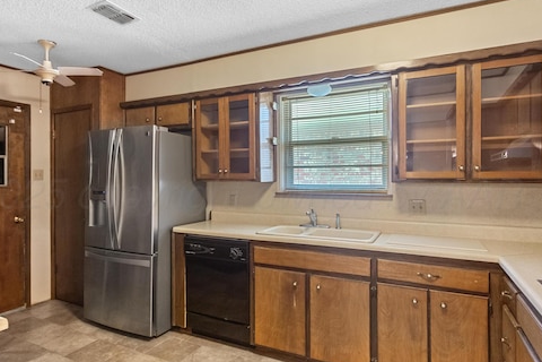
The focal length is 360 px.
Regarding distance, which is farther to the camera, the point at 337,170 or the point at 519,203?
the point at 337,170

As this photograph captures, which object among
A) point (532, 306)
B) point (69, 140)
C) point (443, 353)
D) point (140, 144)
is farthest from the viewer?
point (69, 140)

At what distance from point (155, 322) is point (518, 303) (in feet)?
8.19

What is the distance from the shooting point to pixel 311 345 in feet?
8.38

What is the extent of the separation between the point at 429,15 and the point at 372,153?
3.43ft

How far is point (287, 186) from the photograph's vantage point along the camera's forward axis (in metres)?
3.33

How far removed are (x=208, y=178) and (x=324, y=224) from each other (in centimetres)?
113

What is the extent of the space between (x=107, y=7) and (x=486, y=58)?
2.49 m

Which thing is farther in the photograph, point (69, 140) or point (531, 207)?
point (69, 140)

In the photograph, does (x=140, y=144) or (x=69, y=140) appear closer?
(x=140, y=144)

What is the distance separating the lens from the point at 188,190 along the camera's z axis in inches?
131

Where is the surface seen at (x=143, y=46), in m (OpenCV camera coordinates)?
(-1.14, -1.19, 3.17)

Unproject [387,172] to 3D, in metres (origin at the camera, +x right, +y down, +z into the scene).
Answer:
(0.91, -0.06, 2.98)

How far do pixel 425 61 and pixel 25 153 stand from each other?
376 cm

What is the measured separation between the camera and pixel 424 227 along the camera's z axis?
2.80 meters

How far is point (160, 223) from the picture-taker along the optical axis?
3.00m

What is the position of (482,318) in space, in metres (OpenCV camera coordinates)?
(1.18, 0.78, 2.13)

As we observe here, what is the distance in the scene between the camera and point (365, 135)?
10.1 ft

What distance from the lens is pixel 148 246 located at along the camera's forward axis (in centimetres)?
293

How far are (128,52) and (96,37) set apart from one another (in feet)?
1.28

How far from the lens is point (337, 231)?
2920 millimetres

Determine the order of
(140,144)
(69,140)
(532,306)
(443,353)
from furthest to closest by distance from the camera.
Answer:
(69,140) → (140,144) → (443,353) → (532,306)

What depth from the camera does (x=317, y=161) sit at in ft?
10.7
